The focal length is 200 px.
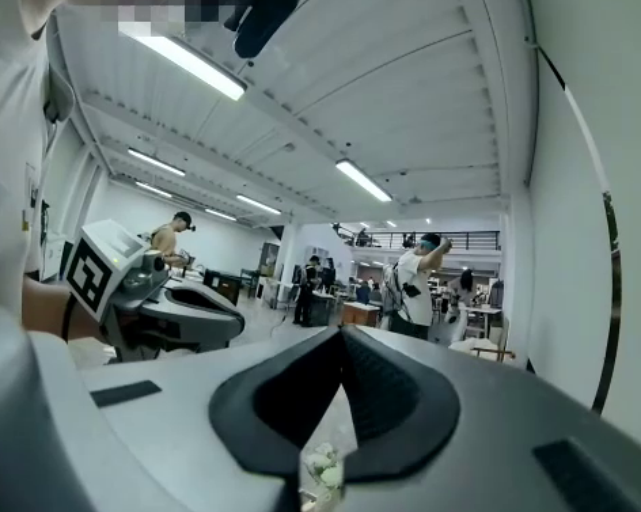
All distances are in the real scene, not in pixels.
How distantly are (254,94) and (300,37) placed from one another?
2.568 ft

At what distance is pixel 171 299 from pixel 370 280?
491.8 centimetres

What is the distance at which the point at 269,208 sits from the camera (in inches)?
184.08

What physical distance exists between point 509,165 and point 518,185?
393mm

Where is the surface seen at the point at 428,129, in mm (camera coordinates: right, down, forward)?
(1120, -1304, 1699)

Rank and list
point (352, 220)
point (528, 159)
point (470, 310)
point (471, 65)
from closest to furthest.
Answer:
point (471, 65) < point (528, 159) < point (470, 310) < point (352, 220)

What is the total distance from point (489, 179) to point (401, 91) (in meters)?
1.967

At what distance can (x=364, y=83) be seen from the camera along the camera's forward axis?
1.353 meters

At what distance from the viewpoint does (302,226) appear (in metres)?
4.932

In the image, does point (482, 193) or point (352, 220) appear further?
point (352, 220)

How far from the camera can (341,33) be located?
933 millimetres

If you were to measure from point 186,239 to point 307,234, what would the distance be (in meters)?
3.246

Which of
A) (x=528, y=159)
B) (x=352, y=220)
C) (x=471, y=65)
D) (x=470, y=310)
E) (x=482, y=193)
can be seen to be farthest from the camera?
(x=352, y=220)

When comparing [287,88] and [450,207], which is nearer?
[287,88]

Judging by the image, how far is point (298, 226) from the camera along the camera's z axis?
4891mm

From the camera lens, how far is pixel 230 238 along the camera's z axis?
5505 mm

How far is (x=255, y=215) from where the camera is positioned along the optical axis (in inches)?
202.97

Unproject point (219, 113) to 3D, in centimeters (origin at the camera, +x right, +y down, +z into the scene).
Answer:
(-132.3, -172.3, 207.7)

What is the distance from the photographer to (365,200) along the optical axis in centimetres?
389.2

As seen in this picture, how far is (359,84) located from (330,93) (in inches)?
11.76

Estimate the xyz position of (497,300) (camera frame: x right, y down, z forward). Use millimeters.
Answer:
(5096, 1510, 4749)

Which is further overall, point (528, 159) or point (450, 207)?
point (450, 207)

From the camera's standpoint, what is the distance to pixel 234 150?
2930mm
